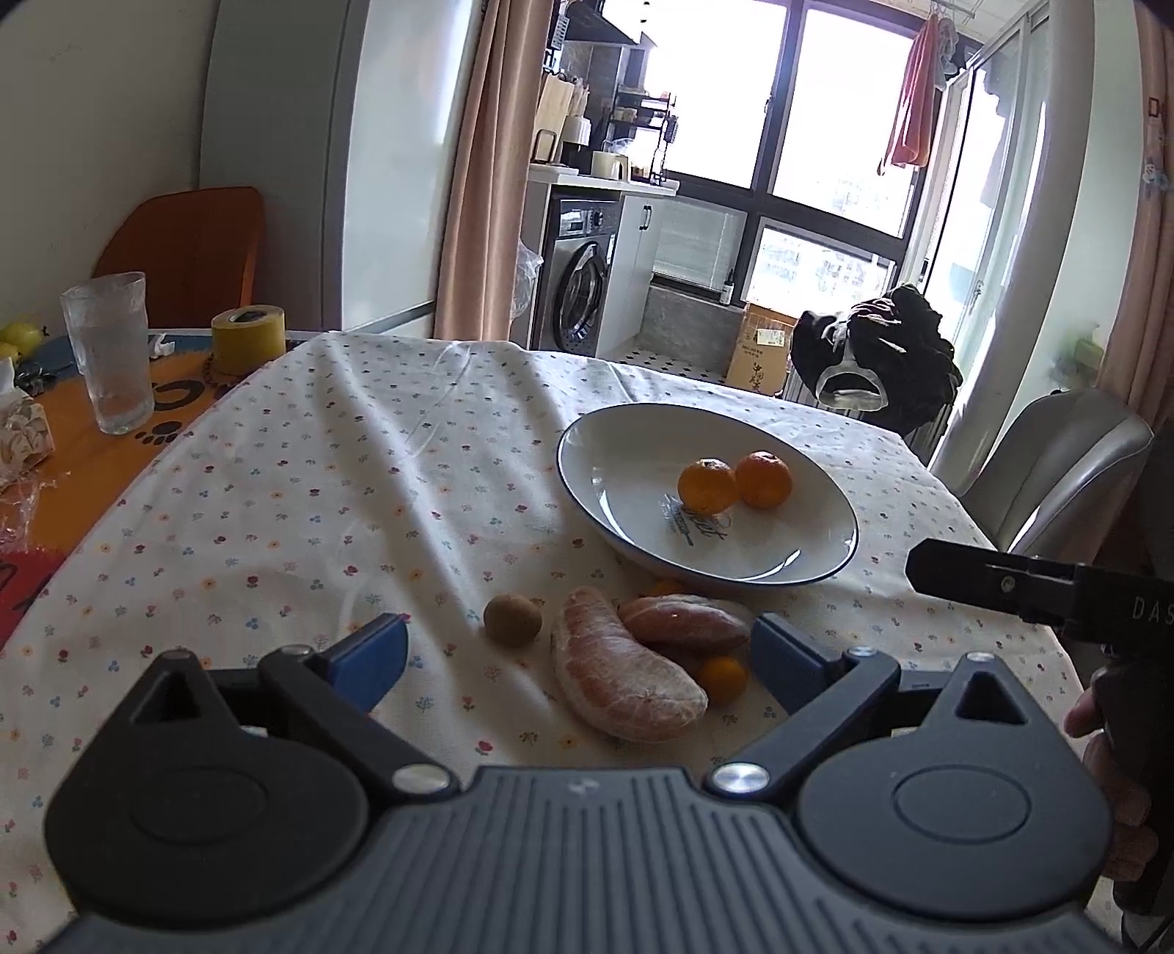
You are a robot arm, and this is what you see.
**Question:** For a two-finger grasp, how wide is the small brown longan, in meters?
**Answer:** approximately 0.029 m

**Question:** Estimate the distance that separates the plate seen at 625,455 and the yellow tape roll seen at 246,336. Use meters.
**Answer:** approximately 0.381 m

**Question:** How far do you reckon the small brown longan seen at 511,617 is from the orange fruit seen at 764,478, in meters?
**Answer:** approximately 0.217 m

